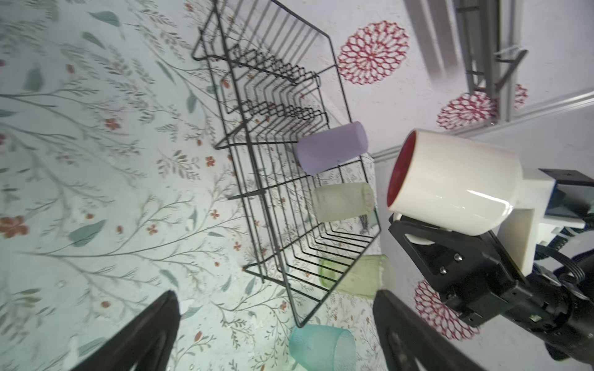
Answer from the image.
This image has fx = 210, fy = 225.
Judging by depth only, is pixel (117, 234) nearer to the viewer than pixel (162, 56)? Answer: Yes.
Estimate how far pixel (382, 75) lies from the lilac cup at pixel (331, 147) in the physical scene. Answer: Approximately 34.5 centimetres.
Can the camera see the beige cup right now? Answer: Yes.
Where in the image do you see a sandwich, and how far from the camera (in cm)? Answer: No sandwich in view.
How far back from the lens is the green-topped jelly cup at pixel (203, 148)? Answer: Not in the image.
